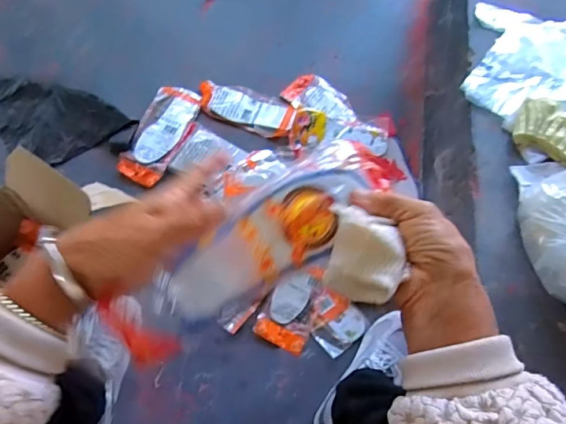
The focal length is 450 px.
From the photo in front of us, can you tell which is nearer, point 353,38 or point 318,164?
point 318,164

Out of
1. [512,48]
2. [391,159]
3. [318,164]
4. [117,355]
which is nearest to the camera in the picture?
[318,164]

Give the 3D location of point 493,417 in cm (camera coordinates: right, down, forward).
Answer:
(11.7, 11.5, 25.8)

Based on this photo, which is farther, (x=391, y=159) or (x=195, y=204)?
(x=391, y=159)

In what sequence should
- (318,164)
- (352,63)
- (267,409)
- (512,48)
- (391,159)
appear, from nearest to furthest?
(318,164) < (267,409) < (512,48) < (391,159) < (352,63)

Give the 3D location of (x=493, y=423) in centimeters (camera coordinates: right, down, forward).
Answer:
(11.6, 11.8, 25.6)

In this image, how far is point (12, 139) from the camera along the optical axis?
0.821 meters

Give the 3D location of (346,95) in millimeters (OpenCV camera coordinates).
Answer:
(133, -250, 994)

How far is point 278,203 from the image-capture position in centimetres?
33.8

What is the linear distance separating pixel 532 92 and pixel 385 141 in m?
0.251

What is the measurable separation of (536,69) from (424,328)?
659 mm

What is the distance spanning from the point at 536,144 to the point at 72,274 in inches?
28.24

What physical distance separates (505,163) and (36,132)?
0.823 m

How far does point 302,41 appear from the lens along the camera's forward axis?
3.386 ft

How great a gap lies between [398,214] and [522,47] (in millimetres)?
625

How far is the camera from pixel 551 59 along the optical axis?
0.799 m

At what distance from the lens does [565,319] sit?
2.149 feet

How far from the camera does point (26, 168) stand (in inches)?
22.02

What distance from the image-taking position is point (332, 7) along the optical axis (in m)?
1.065

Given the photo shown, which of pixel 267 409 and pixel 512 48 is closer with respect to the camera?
pixel 267 409

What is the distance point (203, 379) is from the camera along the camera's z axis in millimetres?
720

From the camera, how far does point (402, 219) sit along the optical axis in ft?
1.105

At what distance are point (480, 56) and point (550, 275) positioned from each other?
0.384 meters
